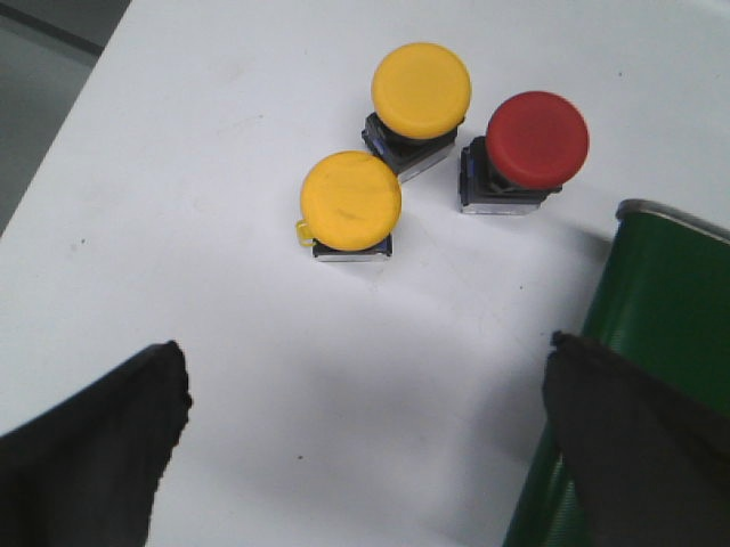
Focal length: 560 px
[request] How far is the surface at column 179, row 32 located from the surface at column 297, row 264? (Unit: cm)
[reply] 13.9
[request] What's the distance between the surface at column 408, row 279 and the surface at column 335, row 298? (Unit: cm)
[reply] 3.7
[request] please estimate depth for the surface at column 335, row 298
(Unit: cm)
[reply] 27.3
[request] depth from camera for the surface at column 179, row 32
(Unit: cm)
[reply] 29.6
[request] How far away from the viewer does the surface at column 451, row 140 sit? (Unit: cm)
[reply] 25.7
